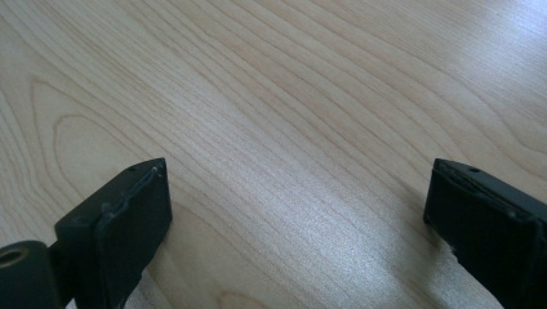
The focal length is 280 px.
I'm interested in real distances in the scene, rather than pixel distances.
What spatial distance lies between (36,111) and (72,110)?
16 mm

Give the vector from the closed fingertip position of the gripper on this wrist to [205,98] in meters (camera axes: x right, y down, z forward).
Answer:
(-0.038, -0.031, 0.011)

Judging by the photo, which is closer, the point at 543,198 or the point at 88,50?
the point at 543,198

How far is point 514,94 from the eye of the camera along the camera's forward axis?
0.406ft

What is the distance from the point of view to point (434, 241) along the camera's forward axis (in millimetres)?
95

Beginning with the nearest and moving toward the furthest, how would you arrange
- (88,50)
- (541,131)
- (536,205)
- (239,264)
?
1. (536,205)
2. (239,264)
3. (541,131)
4. (88,50)

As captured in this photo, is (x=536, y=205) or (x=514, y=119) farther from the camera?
(x=514, y=119)

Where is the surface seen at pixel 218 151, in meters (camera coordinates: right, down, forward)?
(-0.021, -0.001, 0.111)

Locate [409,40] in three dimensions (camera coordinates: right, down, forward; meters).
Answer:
(0.068, -0.057, 0.139)

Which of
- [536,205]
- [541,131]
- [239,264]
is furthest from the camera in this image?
[541,131]

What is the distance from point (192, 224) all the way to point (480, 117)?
0.12 meters

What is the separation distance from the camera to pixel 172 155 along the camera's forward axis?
111 mm

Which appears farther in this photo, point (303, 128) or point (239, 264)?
point (303, 128)

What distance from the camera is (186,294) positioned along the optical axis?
8.8 centimetres

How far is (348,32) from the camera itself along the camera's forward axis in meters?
0.14

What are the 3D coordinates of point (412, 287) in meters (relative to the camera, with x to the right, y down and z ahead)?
(0.044, 0.043, 0.089)

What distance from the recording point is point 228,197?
0.337 ft

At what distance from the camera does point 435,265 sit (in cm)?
9.2

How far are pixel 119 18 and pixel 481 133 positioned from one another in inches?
7.20

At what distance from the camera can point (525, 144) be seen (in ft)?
0.37

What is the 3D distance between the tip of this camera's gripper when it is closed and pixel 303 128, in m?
0.02

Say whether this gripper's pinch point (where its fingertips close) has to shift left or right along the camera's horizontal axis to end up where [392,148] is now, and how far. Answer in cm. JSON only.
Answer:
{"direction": "right", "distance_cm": 3.9}

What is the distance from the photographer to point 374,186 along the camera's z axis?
104 mm

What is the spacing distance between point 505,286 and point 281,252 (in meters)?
0.06

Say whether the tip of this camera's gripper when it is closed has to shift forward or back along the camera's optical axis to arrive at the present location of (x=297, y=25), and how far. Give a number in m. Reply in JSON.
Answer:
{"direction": "forward", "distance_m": 0.032}
